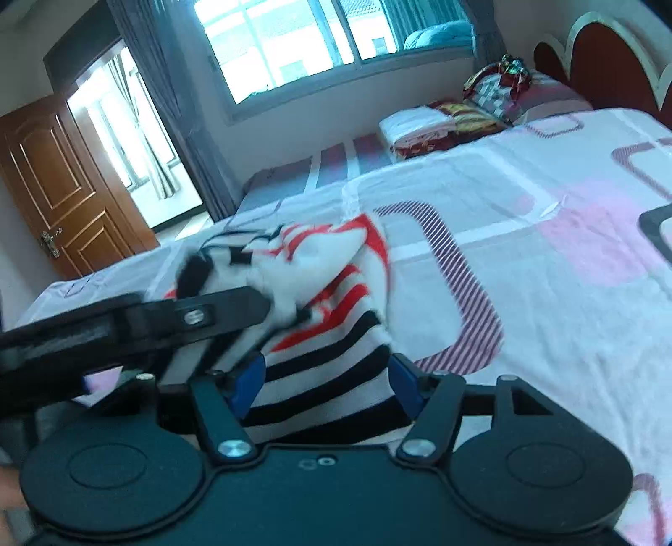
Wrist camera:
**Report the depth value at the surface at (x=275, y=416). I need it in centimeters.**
It's roughly 19.6 cm from the lens.

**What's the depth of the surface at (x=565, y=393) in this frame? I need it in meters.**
Depth: 0.147 m.

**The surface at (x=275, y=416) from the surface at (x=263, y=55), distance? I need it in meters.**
Approximately 2.252 m.

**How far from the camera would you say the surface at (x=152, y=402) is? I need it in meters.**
Close to 0.070 m.

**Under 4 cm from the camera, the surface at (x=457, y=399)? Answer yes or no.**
No.

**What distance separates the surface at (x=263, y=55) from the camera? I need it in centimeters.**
I'd estimate 164.9 cm.

